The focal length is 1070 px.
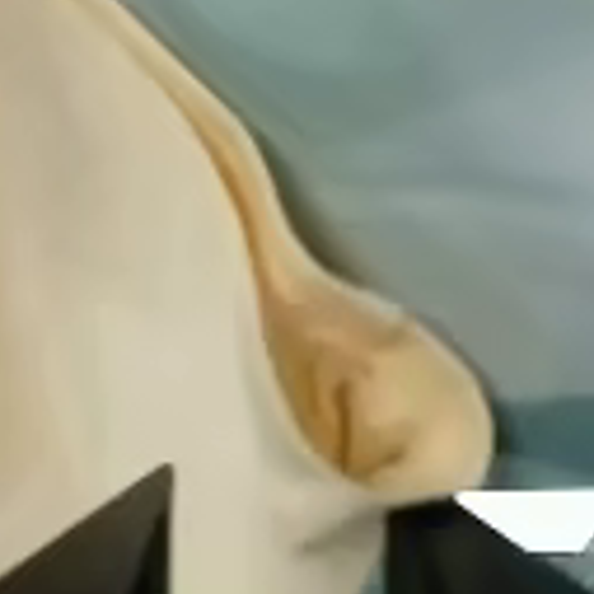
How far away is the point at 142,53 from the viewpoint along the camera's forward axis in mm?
172

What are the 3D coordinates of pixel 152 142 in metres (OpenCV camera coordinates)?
(-0.024, -0.026, 0.179)

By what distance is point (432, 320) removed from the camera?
6.53 inches

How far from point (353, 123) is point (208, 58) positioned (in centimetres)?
2.7

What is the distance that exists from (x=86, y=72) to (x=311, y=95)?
0.149 ft

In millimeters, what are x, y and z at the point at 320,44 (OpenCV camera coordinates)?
(3, -36, 152)

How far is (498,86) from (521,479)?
6.5 centimetres

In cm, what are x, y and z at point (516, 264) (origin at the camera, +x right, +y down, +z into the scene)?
(3.1, -0.5, 15.2)

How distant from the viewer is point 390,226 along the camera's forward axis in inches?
6.37

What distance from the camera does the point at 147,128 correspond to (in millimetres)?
178

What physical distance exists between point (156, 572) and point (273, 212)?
0.060m

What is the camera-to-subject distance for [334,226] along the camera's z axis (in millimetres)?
168

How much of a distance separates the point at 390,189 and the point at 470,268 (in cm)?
1.7

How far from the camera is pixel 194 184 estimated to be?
0.176 m

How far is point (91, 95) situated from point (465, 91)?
71mm

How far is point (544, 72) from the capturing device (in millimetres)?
134

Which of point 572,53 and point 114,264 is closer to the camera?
point 572,53

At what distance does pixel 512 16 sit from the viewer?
135 millimetres

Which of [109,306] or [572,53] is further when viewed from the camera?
[109,306]

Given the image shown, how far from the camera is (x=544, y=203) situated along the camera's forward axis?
0.471 feet
